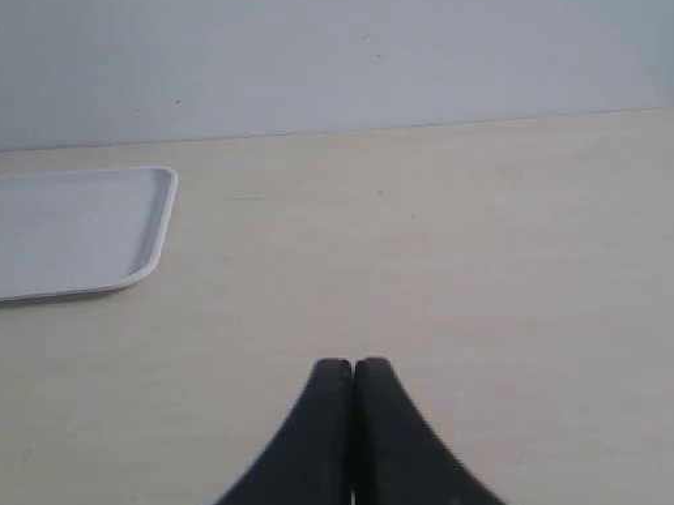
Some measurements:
How far back from the lens is the tray located at (42, 234) in centimetres? Answer in a sentence.
It's roughly 54.0 centimetres from the lens.
How far off is the surface at (246, 229) from whoever took this picture in centimetres? Answer in a sentence.
The depth is 53.2 centimetres.
Could you check which is nearer to the camera, the surface at (634, 161) or the surface at (238, 345)? Tell me briefly.
Going with the surface at (238, 345).
Give the 3D distance separating the tray located at (42, 234) and the surface at (634, 161). I need it in centimetres. Answer in a sentence.
They're about 52.9 centimetres apart.
Guess how far the surface at (464, 18) is from the lens. I need it in centimetres. Tell me briefly.
61.4 centimetres or so.
Order the surface at (634, 183) and the surface at (486, 342) by distance to the camera: which is closest? Answer in a sentence.
The surface at (486, 342) is the nearer one.
Estimate how far the surface at (486, 342) lies from the surface at (238, 345) in the physical scene. I need it in centimetres. Tell me briefly.
Approximately 15.8 centimetres.
